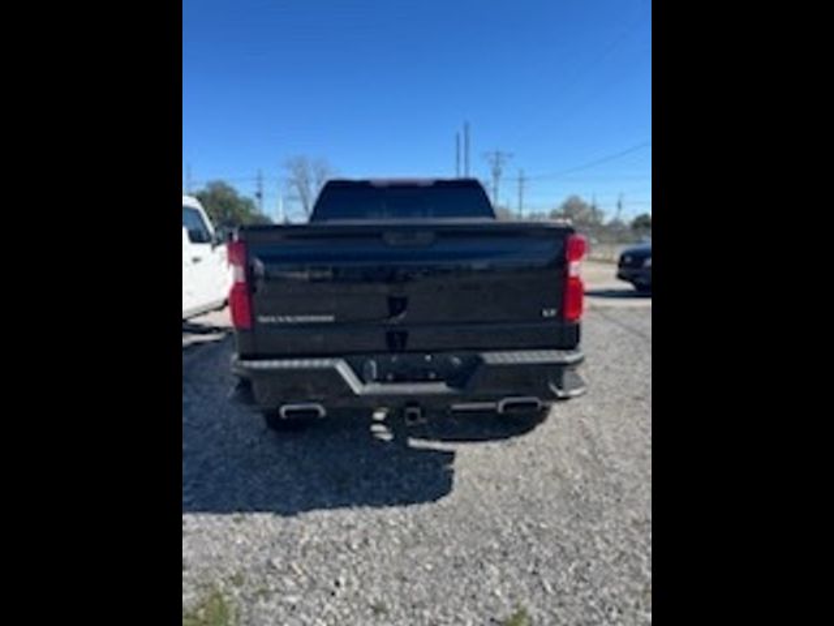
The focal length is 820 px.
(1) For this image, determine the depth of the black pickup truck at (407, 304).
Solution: 4.64 m
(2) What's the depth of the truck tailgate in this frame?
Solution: 4.62 m
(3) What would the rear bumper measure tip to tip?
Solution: 1.91 m
